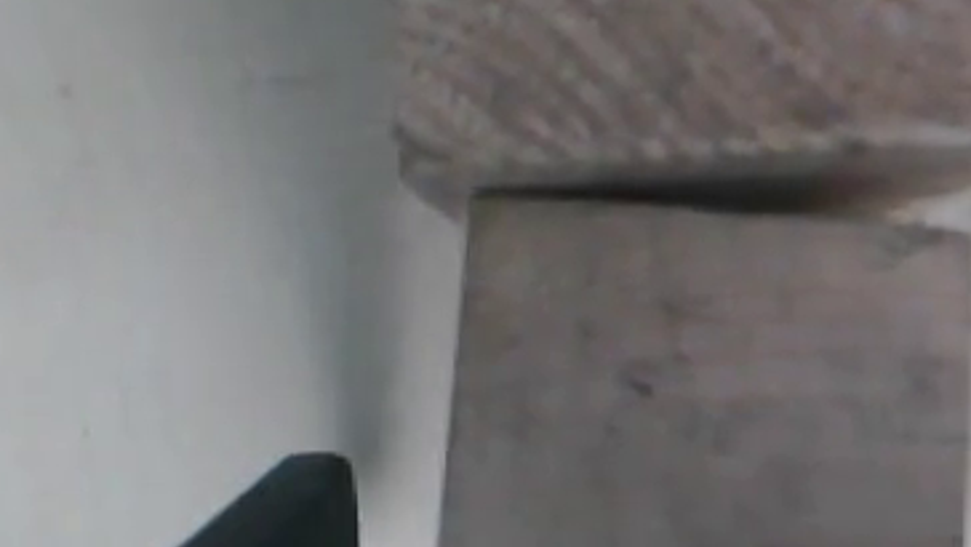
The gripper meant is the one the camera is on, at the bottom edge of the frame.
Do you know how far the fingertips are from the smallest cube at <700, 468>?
The smallest cube at <700, 468> is 2.9 centimetres away.

